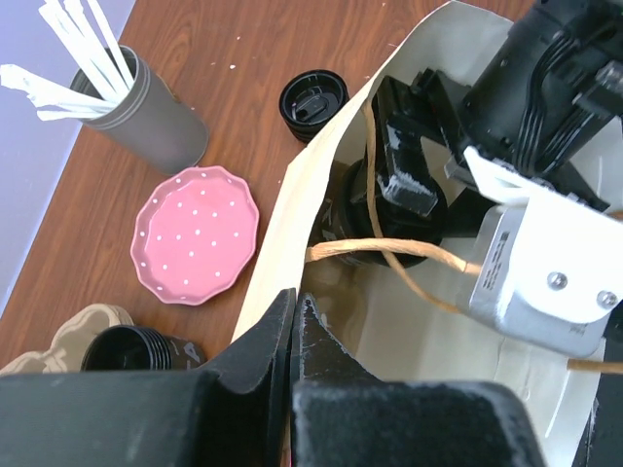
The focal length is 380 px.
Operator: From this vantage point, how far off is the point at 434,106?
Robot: 7.6 inches
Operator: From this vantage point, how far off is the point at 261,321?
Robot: 4.3 inches
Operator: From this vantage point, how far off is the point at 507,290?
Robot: 4.4 inches
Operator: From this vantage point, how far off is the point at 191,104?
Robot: 24.1 inches
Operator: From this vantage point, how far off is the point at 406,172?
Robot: 6.4 inches
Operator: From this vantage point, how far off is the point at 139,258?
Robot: 20.9 inches
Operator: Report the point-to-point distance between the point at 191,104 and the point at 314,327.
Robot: 23.5 inches
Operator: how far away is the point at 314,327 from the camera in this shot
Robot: 4.1 inches
